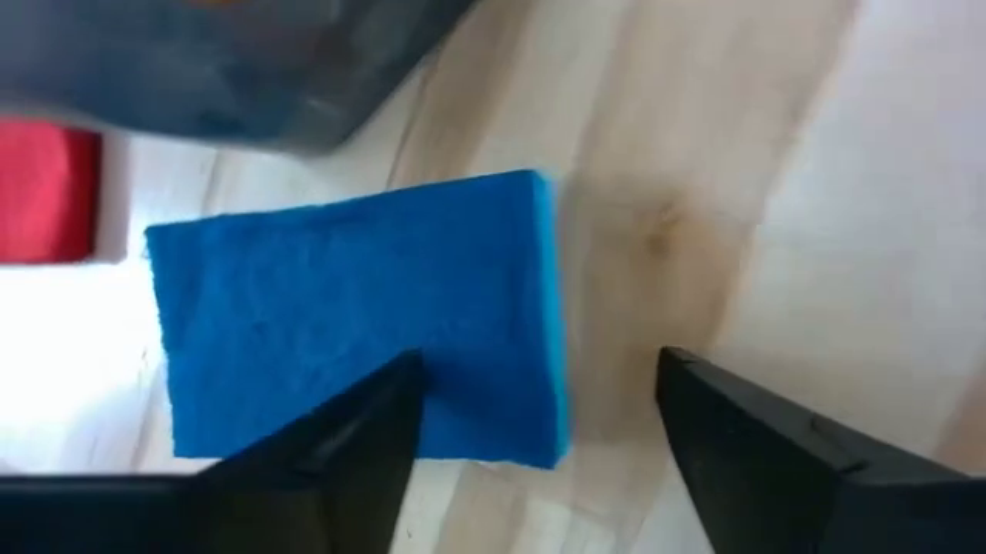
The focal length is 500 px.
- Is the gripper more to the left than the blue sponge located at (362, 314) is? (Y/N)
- N
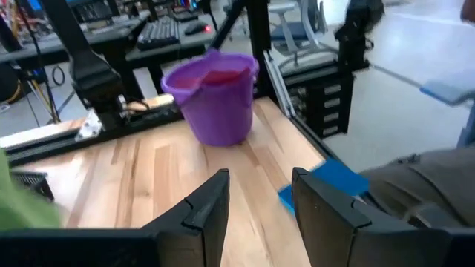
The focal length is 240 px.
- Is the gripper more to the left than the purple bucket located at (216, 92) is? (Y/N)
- N
